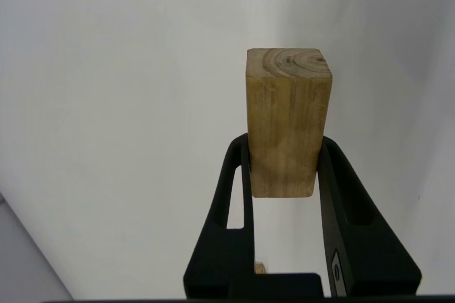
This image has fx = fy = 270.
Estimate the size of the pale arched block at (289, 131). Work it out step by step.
Actual span ~ 6.5 cm
Edge pixels: (289, 48), (289, 197)
Span in pixels = 197 - 48 = 149 px
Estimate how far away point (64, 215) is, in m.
0.33
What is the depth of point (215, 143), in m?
0.23
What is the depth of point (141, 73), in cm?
21.0
